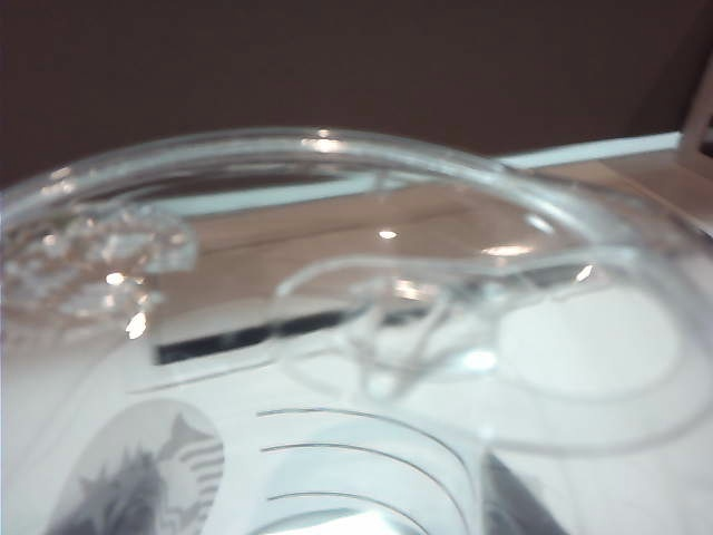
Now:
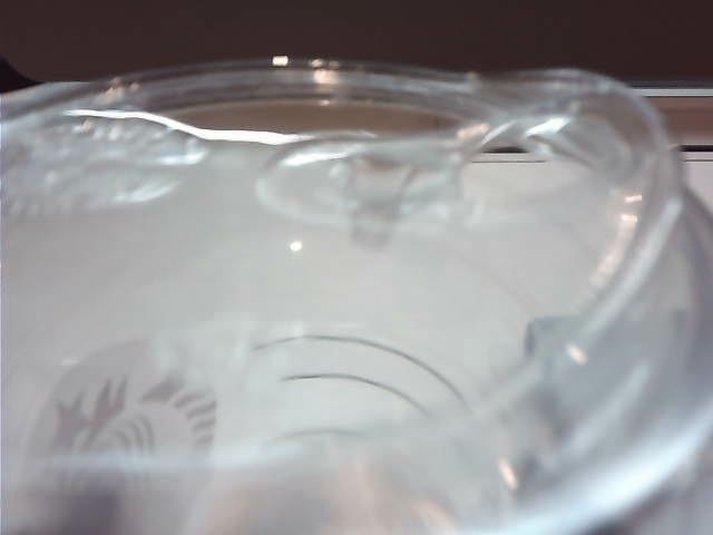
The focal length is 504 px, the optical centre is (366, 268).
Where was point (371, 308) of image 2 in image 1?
out of view
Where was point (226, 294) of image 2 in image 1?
out of view
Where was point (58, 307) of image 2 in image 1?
out of view
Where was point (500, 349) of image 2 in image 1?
out of view
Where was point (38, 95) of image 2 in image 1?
out of view
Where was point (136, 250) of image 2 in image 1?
out of view
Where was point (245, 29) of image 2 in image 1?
out of view
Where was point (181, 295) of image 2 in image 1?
out of view
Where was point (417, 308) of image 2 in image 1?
out of view
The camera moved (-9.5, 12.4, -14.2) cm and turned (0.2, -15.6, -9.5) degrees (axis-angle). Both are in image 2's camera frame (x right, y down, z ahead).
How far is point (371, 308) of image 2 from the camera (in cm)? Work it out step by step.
In image 1: out of view, so can't triangulate
Depth ≈ 31.1 cm
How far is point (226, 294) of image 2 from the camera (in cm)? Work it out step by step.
In image 1: out of view, so can't triangulate
Depth ≈ 31.3 cm
